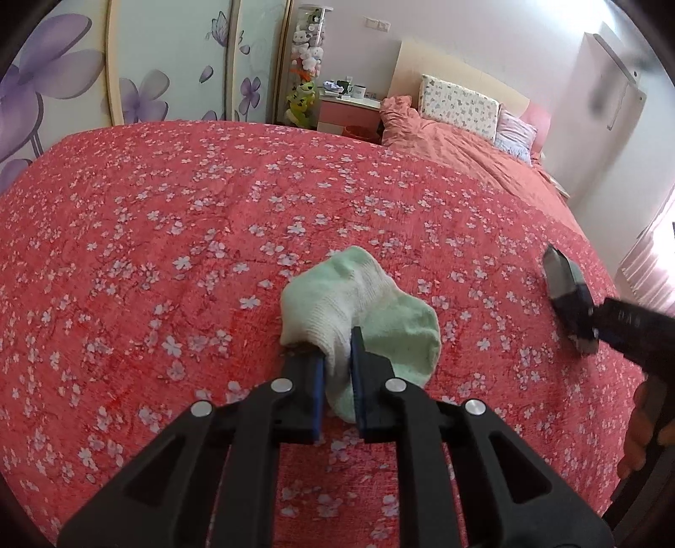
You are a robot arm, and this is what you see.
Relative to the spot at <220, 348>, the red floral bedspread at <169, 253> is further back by 1.1 inches.
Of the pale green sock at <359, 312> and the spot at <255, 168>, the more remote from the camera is the spot at <255, 168>.
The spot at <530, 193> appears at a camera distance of 44.3 inches.
